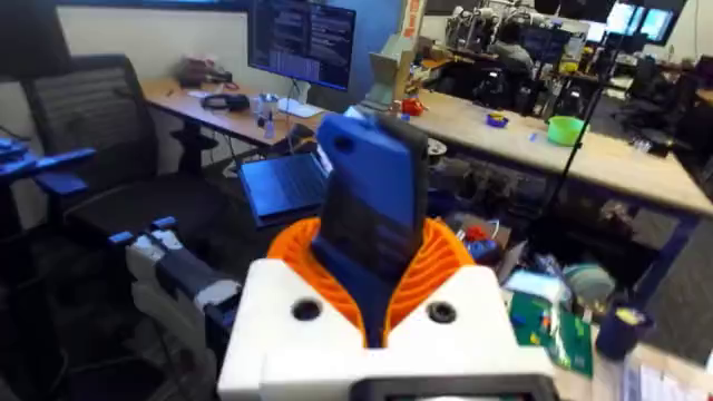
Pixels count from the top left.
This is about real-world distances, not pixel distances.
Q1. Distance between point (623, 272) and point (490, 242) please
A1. Around 1.24 meters, point to point.

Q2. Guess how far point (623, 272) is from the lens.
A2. Roughly 1.94 meters.

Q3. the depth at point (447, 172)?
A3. 2.84 meters.

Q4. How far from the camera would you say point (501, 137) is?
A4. I'd estimate 2.28 meters.

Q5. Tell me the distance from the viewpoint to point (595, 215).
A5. 2.37 meters or so.

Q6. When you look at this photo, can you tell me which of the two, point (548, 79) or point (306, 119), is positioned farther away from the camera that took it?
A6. Farther: point (548, 79)

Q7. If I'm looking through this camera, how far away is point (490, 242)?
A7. Roughly 1.12 meters.

